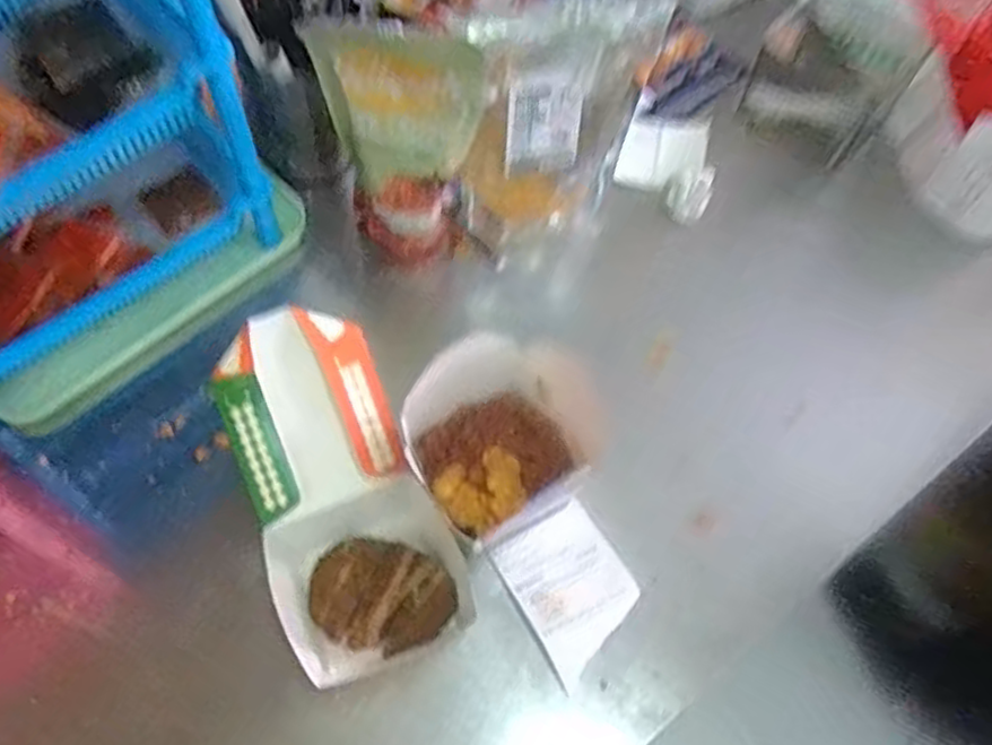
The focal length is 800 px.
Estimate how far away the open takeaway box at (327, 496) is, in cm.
54.7
